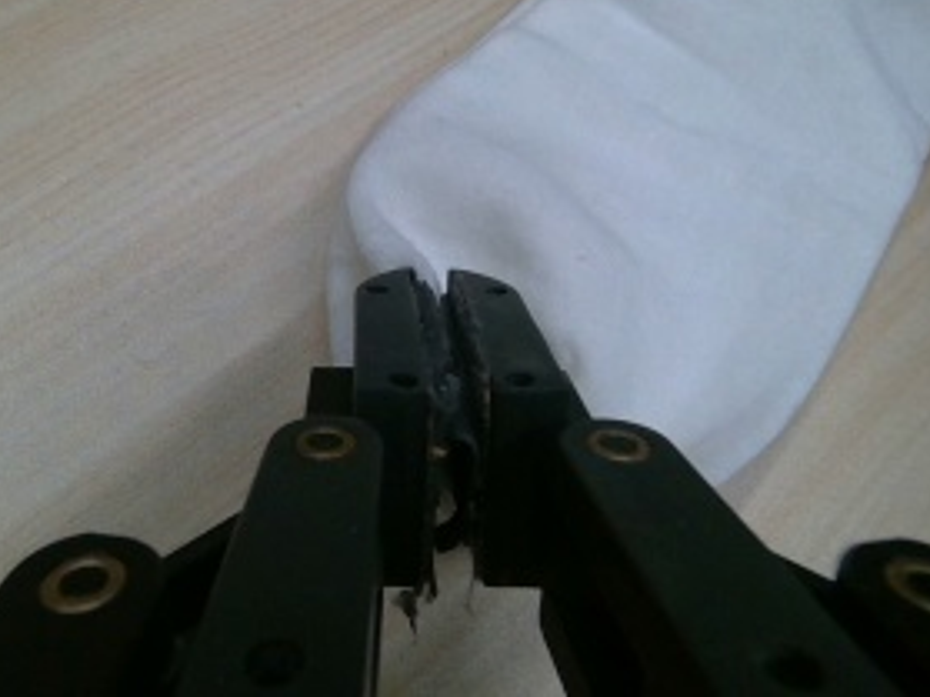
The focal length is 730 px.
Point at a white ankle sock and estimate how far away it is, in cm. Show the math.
Position in the image: (658, 158)
Endpoints: (487, 41), (871, 269)
Size in pixels = sqrt((871 - 487)^2 + (269 - 41)^2) = 447 px
Actual size: about 8.6 cm
Depth = focal length * actual size / size in pixels = 730 * 8.6 / 447 = 14.0 cm
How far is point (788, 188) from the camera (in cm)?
13.7
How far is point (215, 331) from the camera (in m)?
0.120
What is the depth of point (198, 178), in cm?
13.1
